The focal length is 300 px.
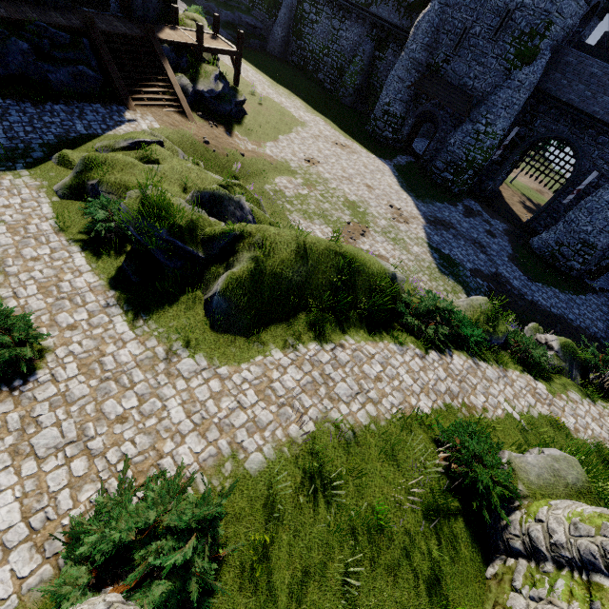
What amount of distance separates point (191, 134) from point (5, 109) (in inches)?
291

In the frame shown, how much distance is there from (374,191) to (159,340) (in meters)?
19.4

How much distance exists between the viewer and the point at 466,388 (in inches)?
387

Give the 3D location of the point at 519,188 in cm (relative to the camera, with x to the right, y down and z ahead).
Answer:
(2528, -1362, 3588)

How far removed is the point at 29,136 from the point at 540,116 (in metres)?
33.9

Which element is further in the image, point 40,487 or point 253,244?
point 253,244

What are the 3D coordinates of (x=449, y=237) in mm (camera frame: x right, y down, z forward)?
(10224, -4726, 21453)

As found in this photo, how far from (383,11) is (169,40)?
23.2 meters

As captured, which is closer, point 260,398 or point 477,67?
point 260,398

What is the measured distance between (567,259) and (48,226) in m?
31.6

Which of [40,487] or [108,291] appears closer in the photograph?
[40,487]

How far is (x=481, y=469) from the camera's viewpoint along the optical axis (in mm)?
6891

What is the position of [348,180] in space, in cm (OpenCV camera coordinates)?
(324, -910, 2231)

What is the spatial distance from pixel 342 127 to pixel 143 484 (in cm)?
3222

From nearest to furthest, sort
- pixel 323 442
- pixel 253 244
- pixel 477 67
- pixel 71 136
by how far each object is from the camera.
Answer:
pixel 323 442
pixel 253 244
pixel 71 136
pixel 477 67

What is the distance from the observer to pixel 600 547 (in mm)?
5180

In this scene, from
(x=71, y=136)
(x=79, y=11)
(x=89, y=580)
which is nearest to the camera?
(x=89, y=580)

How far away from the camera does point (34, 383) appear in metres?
6.26

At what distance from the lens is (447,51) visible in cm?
2492

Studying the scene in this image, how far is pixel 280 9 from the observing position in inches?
1487

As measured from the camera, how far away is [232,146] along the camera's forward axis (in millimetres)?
19250

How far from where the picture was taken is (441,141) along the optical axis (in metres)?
27.8

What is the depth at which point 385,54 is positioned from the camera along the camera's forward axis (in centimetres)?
3117
